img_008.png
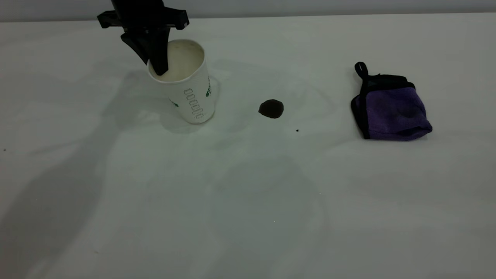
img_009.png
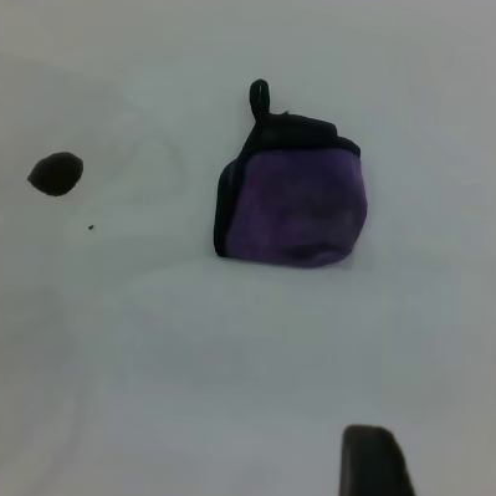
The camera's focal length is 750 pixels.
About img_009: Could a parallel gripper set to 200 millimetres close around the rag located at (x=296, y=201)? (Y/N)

Y

